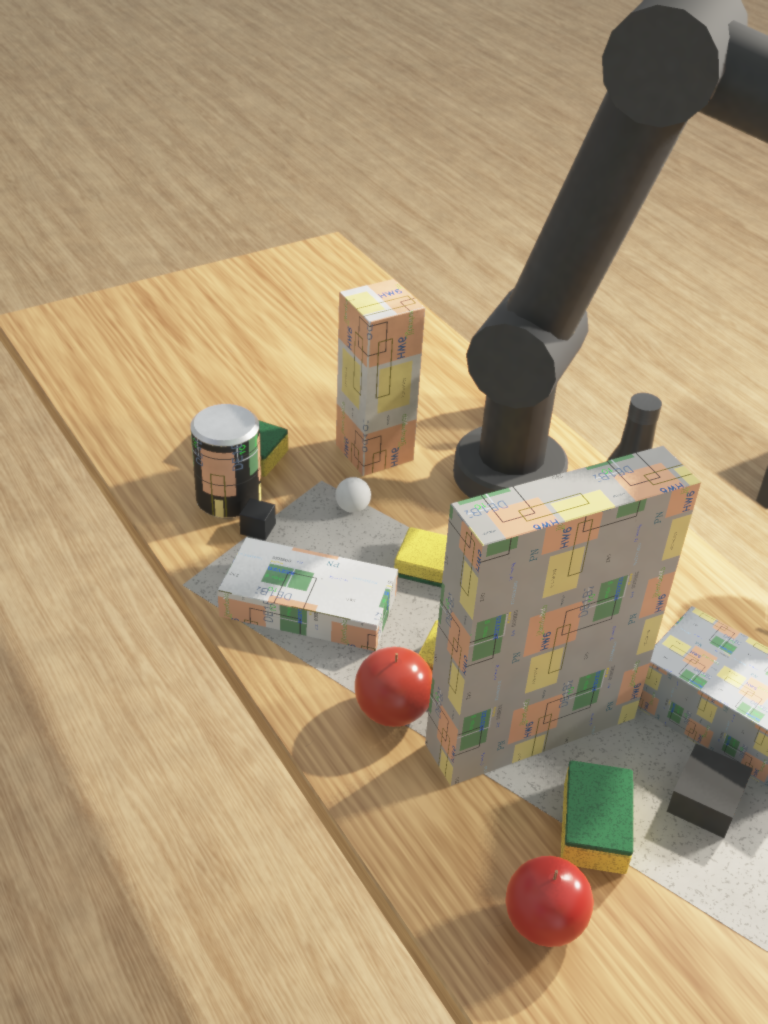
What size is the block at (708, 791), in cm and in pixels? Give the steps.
True size ~ 6.7 cm
Edge pixels: (694, 824), (724, 756)
Apparent size = sqrt((724 - 694)**2 + (824 - 756)**2) = 74 px
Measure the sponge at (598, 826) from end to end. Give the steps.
True size ~ 9.1 cm
Edge pixels: (596, 869), (601, 765)
Apparent size = sqrt((601 - 596)**2 + (869 - 765)**2) = 104 px
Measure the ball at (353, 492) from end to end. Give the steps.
True size ~ 3.9 cm
Edge pixels: (353, 477), (353, 512)
Apparent size = 512 - 477 = 35 px
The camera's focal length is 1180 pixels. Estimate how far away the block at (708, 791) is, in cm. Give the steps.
Depth = focal length * true size / apparent size = 1180 * 6.7 / 74 = 106.8 cm
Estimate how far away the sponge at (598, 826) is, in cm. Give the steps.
Depth = focal length * true size / apparent size = 1180 * 9.1 / 104 = 103.2 cm
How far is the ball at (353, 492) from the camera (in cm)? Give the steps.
Depth = focal length * true size / apparent size = 1180 * 3.9 / 35 = 131.5 cm
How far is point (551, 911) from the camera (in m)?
0.907
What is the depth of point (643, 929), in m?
0.961
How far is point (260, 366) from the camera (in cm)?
155.5
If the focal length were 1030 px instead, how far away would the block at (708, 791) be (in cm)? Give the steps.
Depth = focal length * true size / apparent size = 1030 * 6.7 / 74 = 93.3 cm
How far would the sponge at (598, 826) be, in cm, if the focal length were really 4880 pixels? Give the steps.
Depth = focal length * true size / apparent size = 4880 * 9.1 / 104 = 427.0 cm
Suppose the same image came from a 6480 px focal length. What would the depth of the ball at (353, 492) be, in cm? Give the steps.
Depth = focal length * true size / apparent size = 6480 * 3.9 / 35 = 722.1 cm
